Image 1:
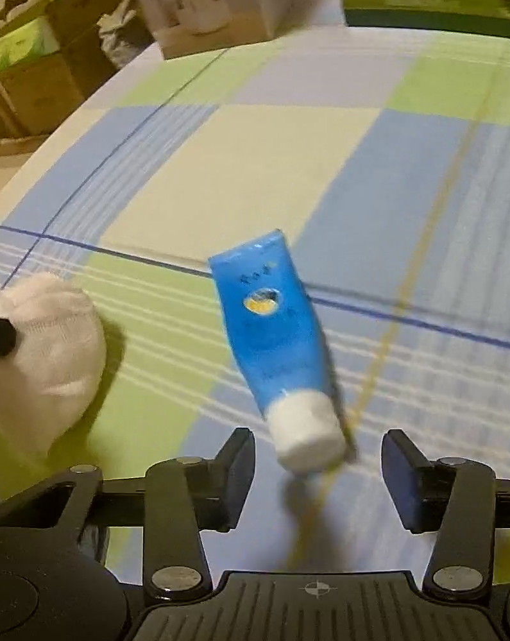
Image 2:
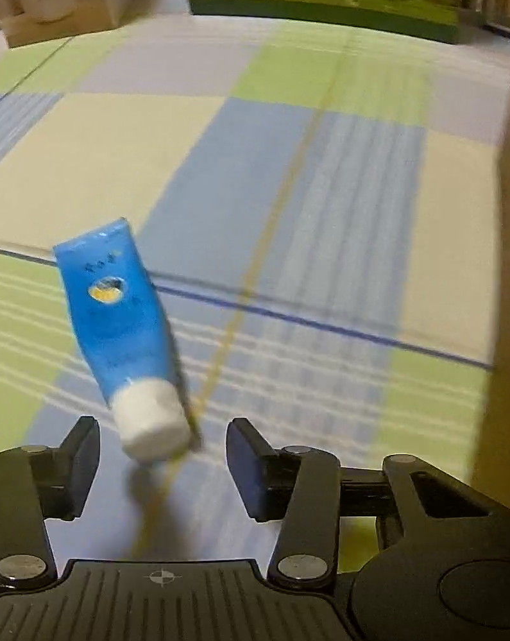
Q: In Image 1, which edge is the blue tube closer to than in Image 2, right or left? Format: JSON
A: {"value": "right"}
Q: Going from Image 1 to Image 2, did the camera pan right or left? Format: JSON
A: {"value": "right"}
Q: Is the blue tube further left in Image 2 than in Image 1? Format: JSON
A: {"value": "yes"}
